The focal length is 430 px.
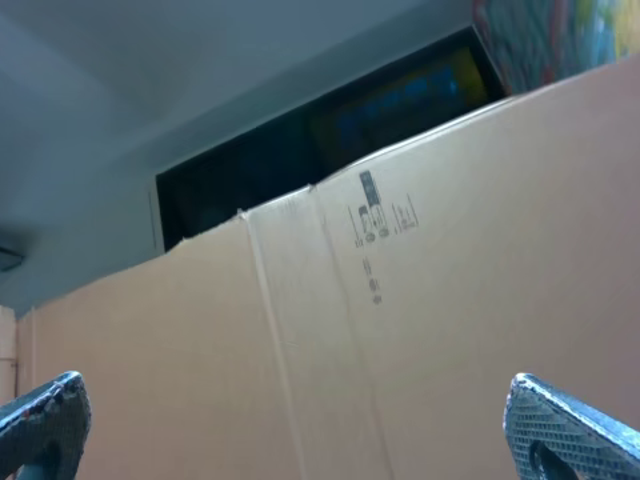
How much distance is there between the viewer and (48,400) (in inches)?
3.04

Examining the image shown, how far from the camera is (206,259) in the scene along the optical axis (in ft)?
2.776

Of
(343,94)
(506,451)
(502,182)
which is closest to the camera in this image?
(506,451)

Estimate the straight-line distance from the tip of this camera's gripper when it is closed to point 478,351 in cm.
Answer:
59.6

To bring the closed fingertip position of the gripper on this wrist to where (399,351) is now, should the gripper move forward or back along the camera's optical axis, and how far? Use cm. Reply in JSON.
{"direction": "forward", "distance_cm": 57.6}

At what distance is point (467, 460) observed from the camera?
0.605 meters

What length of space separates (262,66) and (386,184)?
1315mm

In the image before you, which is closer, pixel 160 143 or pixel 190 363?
pixel 190 363

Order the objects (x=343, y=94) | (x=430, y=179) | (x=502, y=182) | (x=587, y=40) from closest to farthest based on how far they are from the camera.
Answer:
(x=502, y=182) < (x=430, y=179) < (x=587, y=40) < (x=343, y=94)

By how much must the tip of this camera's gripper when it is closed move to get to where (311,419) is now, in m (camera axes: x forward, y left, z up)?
(0.604, 0.009, -0.255)

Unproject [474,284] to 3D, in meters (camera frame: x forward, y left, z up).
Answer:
(0.652, -0.226, -0.066)

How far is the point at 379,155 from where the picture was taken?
0.752 metres

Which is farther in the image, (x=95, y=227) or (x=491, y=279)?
(x=95, y=227)

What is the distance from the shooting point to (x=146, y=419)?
32.26 inches

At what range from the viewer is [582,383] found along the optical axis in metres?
0.576

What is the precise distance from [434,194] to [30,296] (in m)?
2.595

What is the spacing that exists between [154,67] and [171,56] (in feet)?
0.292

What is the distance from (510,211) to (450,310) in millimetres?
170

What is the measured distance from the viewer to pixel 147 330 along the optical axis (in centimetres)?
86.4

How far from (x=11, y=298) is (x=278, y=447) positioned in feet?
8.288

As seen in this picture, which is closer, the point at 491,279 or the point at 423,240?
the point at 491,279

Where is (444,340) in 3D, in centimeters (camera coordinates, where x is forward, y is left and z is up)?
(65.0, -18.3, -14.9)

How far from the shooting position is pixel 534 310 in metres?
0.615

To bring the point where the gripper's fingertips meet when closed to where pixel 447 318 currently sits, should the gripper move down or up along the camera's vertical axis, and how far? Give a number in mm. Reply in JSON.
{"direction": "down", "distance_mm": 82}

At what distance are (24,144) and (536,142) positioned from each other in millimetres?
2099

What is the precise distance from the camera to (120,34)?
152.1cm

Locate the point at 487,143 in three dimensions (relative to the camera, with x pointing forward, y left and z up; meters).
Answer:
(0.686, -0.259, 0.150)
